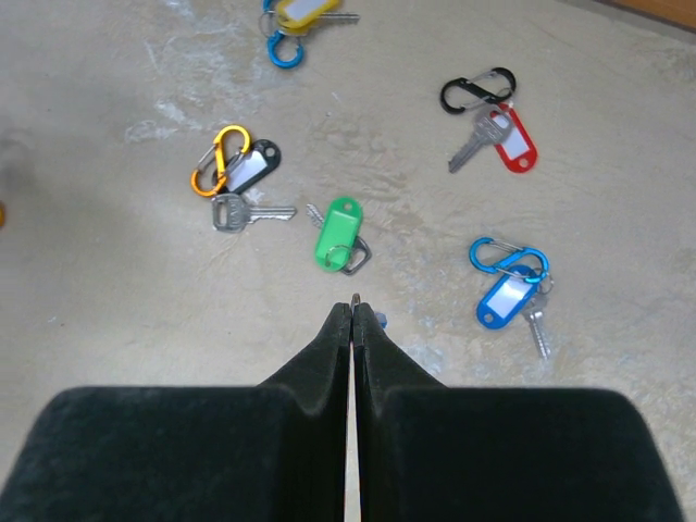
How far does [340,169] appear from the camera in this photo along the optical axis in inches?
10.98

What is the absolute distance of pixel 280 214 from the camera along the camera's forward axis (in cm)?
27.6

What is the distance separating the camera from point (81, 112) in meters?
0.275

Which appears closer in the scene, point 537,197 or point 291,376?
point 291,376

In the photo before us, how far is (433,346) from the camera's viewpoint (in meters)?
0.279

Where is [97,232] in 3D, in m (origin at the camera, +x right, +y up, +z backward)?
(-0.167, 0.022, -0.274)

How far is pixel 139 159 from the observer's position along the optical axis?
275mm

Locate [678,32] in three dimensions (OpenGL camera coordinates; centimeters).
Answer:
(21.8, 15.9, -28.6)

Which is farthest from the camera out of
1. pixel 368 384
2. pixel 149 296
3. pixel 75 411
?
pixel 149 296

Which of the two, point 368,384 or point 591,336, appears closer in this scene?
point 368,384

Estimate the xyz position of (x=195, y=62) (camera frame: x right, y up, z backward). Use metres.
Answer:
(-0.105, 0.134, -0.277)

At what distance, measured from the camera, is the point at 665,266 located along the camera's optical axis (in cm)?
28.4

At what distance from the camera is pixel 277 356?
276mm

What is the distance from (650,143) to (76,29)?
1.273 feet

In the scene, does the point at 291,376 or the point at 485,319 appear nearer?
the point at 291,376

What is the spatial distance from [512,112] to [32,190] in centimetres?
31.7

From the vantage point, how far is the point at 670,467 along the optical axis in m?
0.282

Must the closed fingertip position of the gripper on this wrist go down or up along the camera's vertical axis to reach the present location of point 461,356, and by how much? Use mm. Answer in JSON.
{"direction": "down", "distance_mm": 43}

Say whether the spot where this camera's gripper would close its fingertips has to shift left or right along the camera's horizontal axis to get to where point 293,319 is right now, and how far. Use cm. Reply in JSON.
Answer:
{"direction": "left", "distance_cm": 3.9}

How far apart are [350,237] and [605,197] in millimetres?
173

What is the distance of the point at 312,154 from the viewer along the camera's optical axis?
0.278 metres

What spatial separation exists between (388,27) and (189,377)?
264mm

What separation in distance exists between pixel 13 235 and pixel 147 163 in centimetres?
9.8

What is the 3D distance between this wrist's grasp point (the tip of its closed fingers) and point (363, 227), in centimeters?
13.6

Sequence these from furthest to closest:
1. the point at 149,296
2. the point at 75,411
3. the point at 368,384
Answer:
the point at 149,296 → the point at 368,384 → the point at 75,411

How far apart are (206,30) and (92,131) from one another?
0.099 metres

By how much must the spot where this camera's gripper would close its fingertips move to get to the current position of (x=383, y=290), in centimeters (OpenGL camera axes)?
(1.9, 0.0, -12.9)
